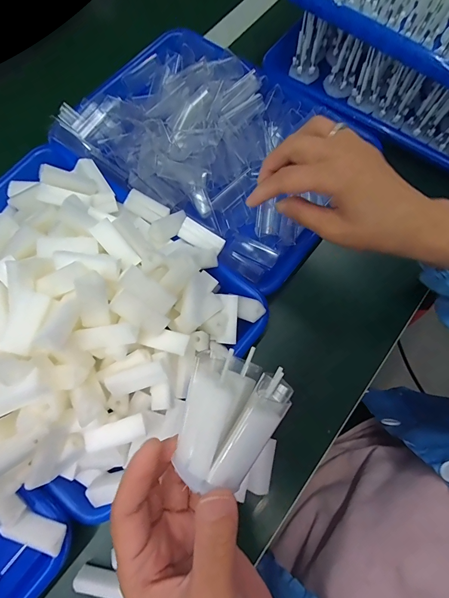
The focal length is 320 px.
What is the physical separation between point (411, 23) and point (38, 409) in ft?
1.566

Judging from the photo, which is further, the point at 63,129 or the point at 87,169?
the point at 63,129

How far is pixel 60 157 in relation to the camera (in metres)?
0.364

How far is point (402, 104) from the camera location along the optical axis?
375 millimetres

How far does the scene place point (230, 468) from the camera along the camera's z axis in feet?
0.513

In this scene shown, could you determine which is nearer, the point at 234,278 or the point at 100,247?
the point at 100,247

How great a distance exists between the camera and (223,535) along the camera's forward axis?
151 millimetres

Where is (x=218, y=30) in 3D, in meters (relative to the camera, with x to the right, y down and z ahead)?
(-0.013, -0.580, 0.683)

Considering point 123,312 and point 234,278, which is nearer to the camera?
point 123,312

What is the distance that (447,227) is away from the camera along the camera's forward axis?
230mm

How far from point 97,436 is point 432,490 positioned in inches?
10.06

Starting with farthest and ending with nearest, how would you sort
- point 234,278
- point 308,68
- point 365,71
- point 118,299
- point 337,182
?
point 308,68
point 365,71
point 234,278
point 118,299
point 337,182

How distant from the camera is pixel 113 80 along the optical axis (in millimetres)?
394

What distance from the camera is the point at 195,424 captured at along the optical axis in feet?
0.530

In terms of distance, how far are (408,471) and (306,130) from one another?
0.976ft

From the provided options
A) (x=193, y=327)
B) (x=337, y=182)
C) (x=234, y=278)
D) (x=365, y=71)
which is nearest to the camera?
(x=337, y=182)

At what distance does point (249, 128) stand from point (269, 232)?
0.121 meters

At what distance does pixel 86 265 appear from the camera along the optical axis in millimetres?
234

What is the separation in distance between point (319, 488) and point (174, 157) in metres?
0.409

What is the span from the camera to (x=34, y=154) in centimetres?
36.0

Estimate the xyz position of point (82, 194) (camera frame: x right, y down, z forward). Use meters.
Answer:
(-0.139, -0.102, 0.310)

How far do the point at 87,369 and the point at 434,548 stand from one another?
0.272 m

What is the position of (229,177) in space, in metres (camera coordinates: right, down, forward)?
(0.006, -0.137, 0.356)
